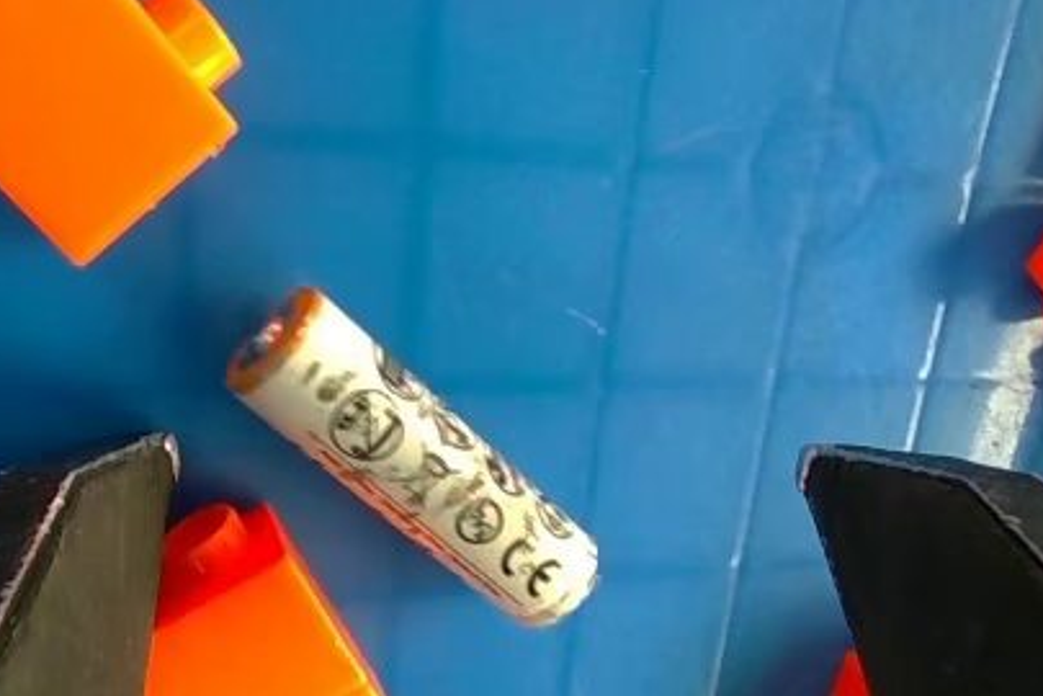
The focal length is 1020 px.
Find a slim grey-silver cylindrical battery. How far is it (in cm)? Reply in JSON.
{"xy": [410, 454], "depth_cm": 10.9}
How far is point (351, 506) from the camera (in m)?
0.124
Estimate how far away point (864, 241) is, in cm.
13.4
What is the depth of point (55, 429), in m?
0.108
